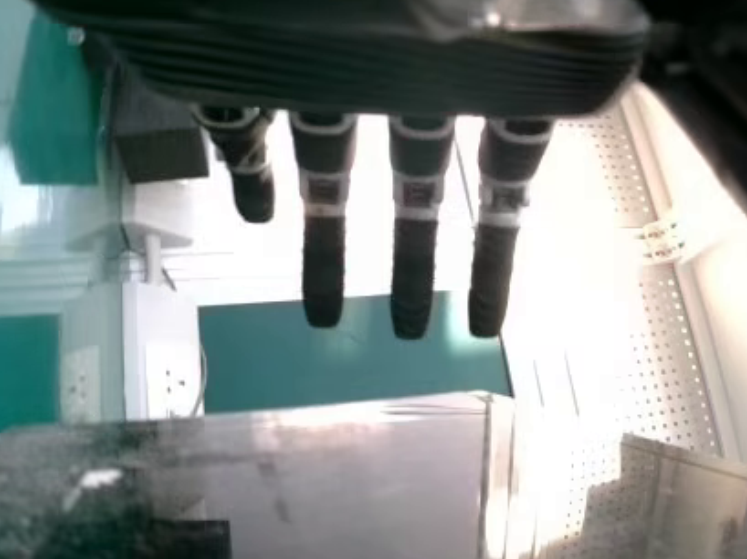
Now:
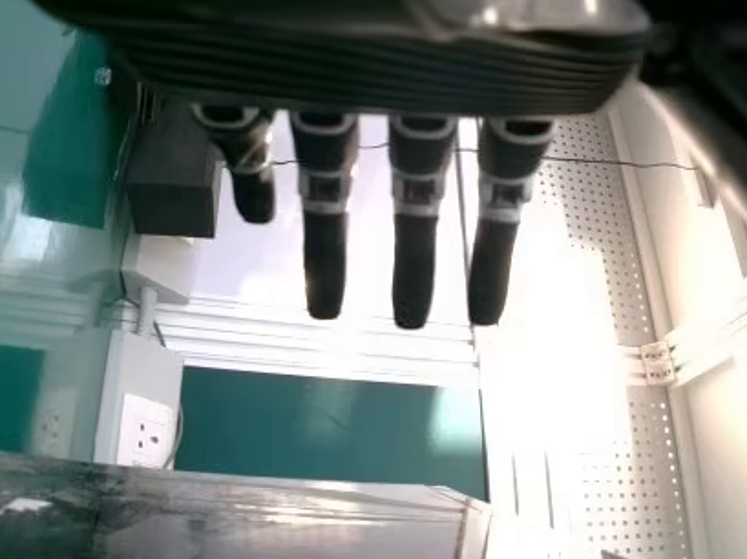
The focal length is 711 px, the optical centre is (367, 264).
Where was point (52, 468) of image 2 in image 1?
[106, 434]
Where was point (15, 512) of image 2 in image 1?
[91, 488]
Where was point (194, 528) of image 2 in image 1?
[270, 473]
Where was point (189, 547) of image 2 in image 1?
[274, 493]
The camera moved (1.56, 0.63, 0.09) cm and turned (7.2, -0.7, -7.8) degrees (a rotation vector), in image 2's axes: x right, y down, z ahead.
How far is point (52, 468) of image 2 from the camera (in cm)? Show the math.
Same point in image 1: (106, 434)
Lens distortion: too large to triangulate
Depth ~ 28.7 cm
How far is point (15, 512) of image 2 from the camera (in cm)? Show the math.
Same point in image 1: (91, 488)
Lens distortion: too large to triangulate
Depth ~ 19.5 cm
